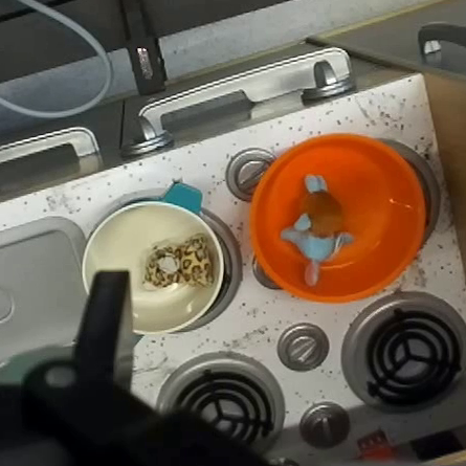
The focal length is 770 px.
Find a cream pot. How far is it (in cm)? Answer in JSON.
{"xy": [119, 247], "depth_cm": 72.5}
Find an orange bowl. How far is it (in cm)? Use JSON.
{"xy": [381, 237], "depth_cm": 69.6}
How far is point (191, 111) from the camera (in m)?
0.859
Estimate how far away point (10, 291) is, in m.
0.782
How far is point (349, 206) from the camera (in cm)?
70.6
